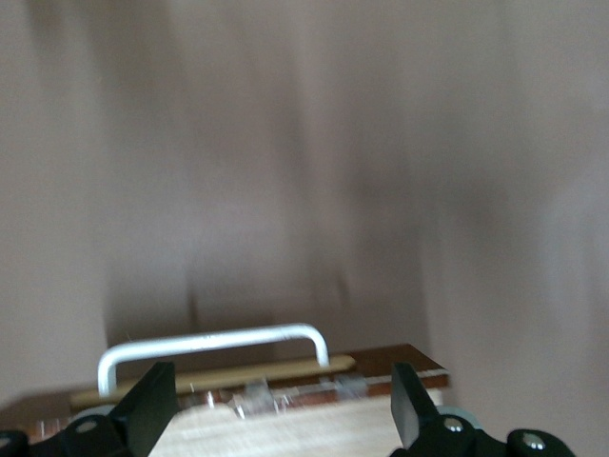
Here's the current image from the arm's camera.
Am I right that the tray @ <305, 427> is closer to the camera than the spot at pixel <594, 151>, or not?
Yes
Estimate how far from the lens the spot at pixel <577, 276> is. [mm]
445 mm
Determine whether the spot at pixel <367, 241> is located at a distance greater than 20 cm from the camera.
Yes
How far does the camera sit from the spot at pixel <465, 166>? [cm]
43.2 cm
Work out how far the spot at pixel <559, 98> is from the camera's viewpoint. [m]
0.440 m
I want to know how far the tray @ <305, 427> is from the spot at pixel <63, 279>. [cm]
30.2 cm
